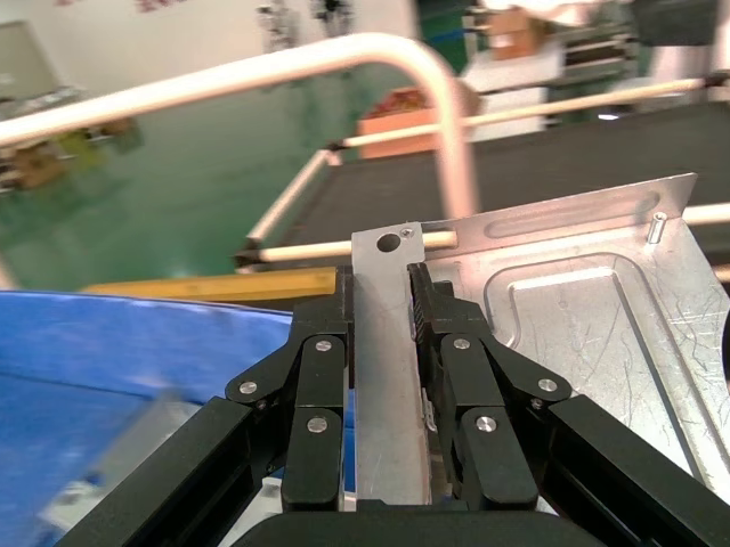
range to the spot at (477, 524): 2.7 inches
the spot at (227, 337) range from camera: 13.1 inches
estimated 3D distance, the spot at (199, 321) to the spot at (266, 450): 9.6 inches
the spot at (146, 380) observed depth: 14.7 inches
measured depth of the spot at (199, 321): 13.1 inches
